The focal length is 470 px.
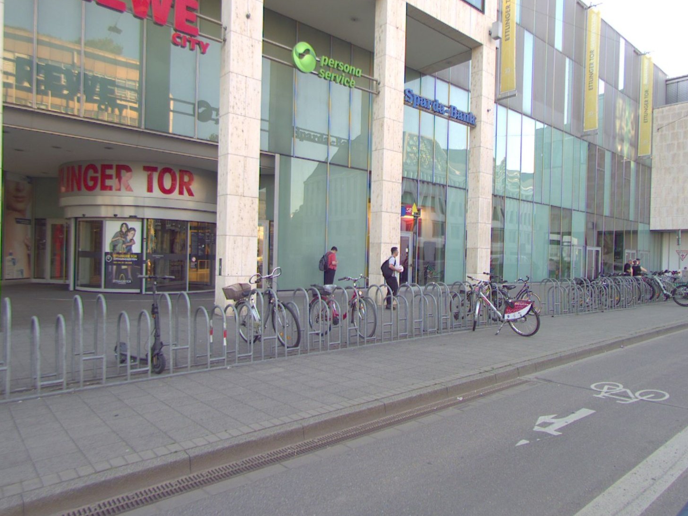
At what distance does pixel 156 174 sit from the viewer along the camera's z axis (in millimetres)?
15023

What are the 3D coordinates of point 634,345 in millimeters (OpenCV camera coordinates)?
(5277, 1520, 8684)

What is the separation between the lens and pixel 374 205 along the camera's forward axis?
14357mm

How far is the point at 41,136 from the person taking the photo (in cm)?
1210

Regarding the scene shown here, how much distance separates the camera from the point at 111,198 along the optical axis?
1478cm

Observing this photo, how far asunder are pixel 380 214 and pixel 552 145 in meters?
18.5

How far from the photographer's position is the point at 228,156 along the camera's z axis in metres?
10.8

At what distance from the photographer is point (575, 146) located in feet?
97.9

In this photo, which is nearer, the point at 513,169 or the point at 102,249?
the point at 102,249

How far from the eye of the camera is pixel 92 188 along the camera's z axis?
48.6 feet

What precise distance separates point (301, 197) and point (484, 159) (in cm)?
693

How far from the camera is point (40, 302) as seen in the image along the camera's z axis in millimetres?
11795

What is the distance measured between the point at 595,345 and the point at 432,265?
80.9 feet

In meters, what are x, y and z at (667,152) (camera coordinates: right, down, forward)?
(26.31, -8.30, 38.88)

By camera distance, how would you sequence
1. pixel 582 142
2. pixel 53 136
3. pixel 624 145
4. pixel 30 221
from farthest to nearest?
pixel 624 145 > pixel 582 142 > pixel 30 221 > pixel 53 136

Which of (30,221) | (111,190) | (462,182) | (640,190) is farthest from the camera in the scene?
(640,190)

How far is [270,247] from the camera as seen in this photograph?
1685 centimetres

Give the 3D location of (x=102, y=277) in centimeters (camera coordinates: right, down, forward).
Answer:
(-791, 61, 1524)

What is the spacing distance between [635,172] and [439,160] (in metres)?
23.8

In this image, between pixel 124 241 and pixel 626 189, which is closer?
pixel 124 241

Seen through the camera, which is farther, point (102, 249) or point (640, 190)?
point (640, 190)

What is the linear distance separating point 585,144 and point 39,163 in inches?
1188

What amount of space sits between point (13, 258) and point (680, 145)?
45419 mm
